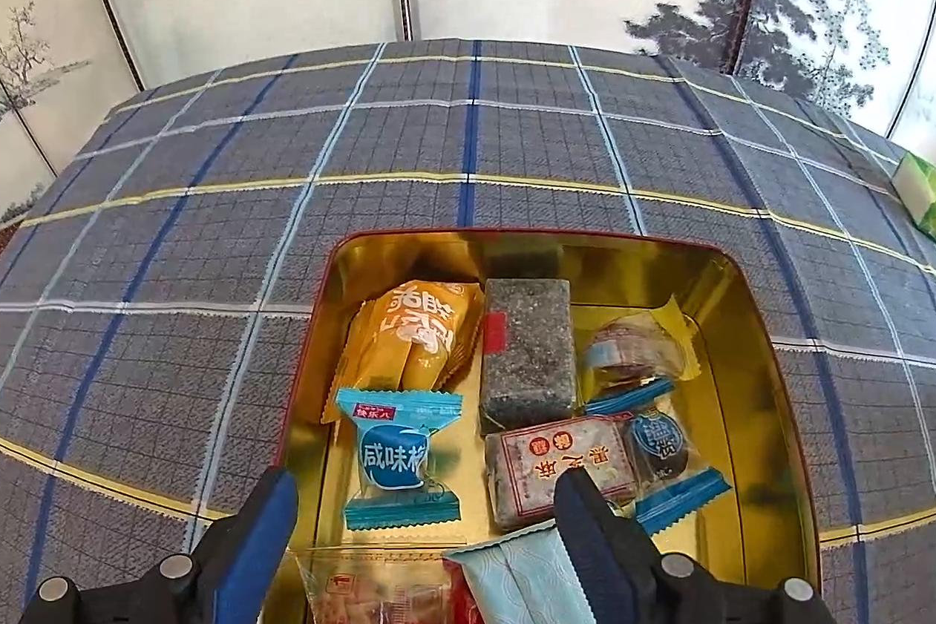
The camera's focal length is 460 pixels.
Prompt: A curtain is raised over the photo from its bottom edge. Which of the pale blue packet at (532, 608) or the blue candy at (398, 460) gets covered first?
Response: the pale blue packet

Prompt: Which half of the photo would a careless crop have to discard to lose the part of the gold tin at (770, 372), left or right?
Response: right

Prompt: A graduated filter darkens the photo progressively toward its bottom edge. Which of the yellow packet at (410, 335) or the blue candy at (398, 460) gets darkened more?
Response: the blue candy

